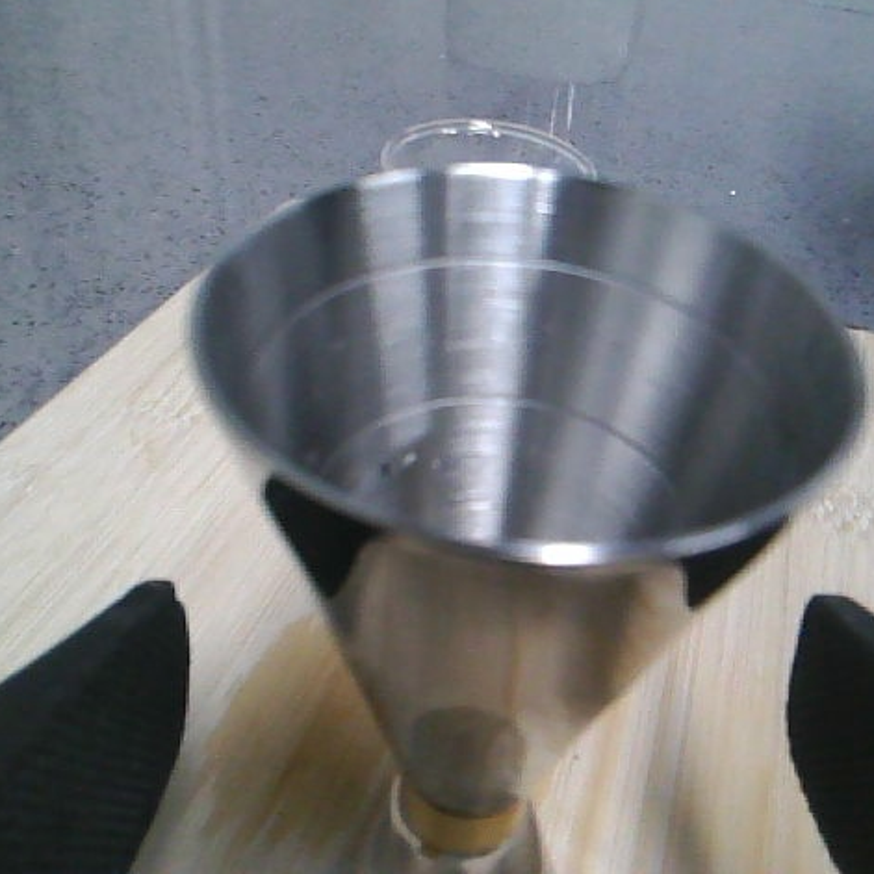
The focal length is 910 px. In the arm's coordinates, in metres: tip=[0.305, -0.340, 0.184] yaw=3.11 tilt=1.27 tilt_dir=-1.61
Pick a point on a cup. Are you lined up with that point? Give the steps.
Cup: at (518, 392)
Where the gripper would land if it went straight down: (495, 651)
Offset right in the picture ≈ 0.000 m
Offset up in the picture ≈ 0.007 m
Picture right, in the arm's axes = (cos(yaw), sin(yaw)) = (cos(3.11), sin(3.11)) = (-1.000, 0.032)
Picture up, in the arm's axes = (-sin(yaw), cos(yaw)) = (-0.032, -1.000)
Move = offset right * picture right + offset up * picture up = 0.000 * (-1.000, 0.032) + 0.007 * (-0.032, -1.000) = (0.000, -0.007) m
New position = tip + move = (0.305, -0.340) + (0.000, -0.007) = (0.305, -0.347) m
Length of the move = sqrt(0.000^2 + (-0.007)^2) = 0.007 m
Lined up (within 0.02 m)? 0.007 < 0.02, so yes
